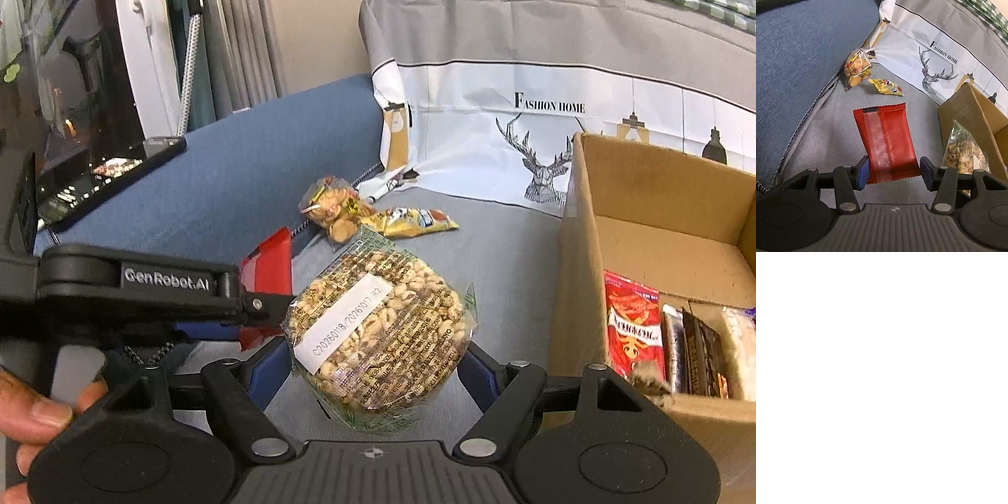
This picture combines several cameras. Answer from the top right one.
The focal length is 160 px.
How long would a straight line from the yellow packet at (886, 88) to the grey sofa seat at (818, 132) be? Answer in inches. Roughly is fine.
8 in
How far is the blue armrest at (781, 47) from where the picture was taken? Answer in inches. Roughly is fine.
4 in
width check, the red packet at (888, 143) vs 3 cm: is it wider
yes
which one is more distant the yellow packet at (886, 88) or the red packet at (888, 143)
the yellow packet
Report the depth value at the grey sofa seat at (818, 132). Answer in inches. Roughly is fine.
9 in
